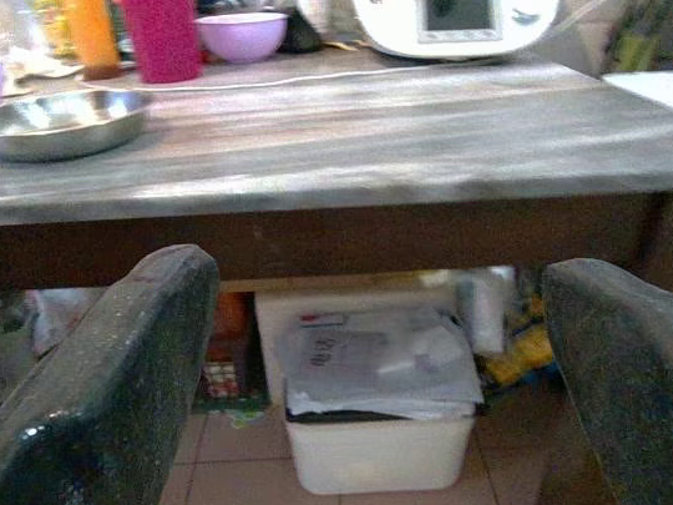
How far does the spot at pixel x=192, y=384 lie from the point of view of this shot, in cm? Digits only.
8.6
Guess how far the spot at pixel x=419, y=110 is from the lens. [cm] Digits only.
51.1
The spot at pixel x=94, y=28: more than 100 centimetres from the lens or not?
Nope
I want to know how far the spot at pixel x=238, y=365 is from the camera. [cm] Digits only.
106.6
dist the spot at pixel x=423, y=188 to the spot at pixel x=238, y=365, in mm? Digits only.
810
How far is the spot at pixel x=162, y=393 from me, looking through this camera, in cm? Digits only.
7.3
